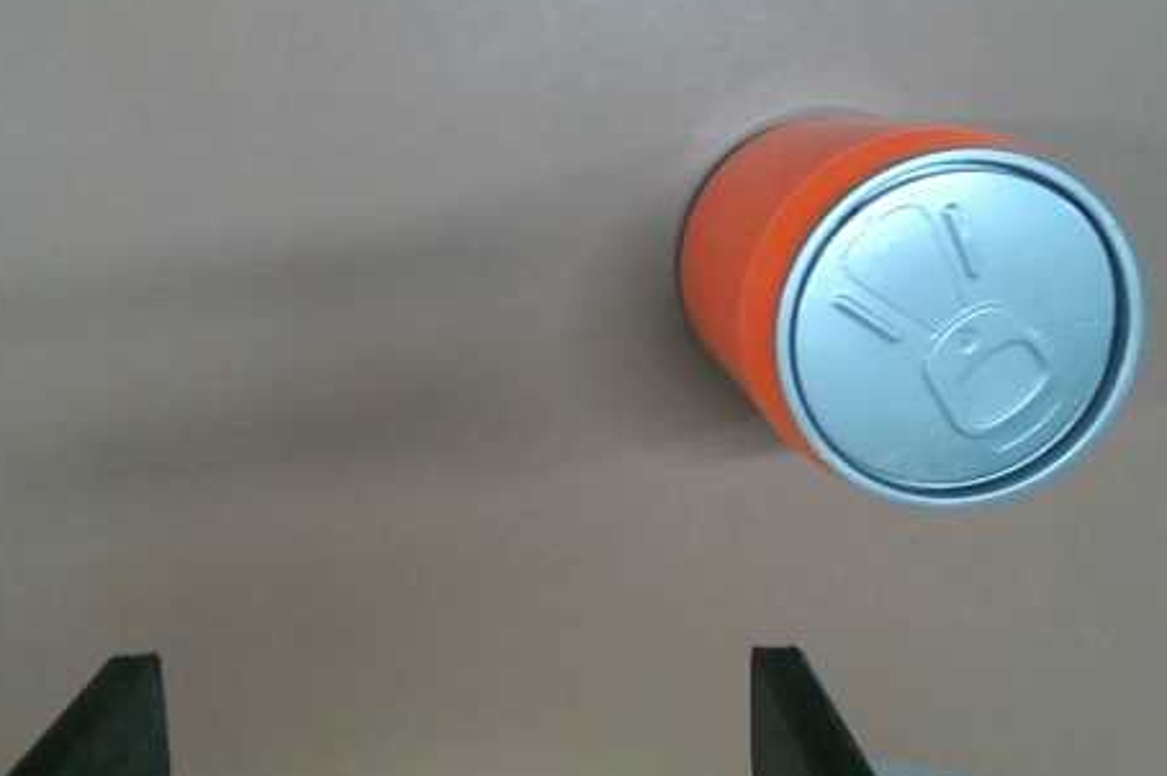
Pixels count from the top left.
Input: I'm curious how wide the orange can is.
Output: 0.161 m
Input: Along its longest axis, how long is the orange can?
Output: 0.241 m
